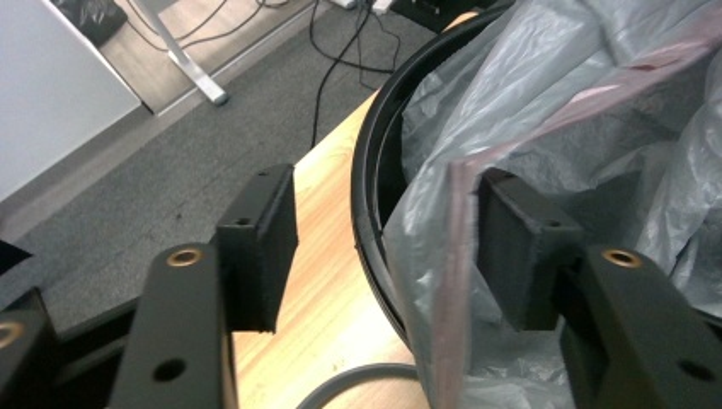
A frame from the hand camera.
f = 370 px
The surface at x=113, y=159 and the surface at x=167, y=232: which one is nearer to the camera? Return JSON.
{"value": "surface at x=167, y=232"}
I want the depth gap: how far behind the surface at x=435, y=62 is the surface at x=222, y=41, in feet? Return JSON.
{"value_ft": 5.2}
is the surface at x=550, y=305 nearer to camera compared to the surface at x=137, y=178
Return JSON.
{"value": true}
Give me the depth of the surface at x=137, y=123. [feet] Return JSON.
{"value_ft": 5.3}
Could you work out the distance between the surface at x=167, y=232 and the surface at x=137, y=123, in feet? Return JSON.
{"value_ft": 2.1}
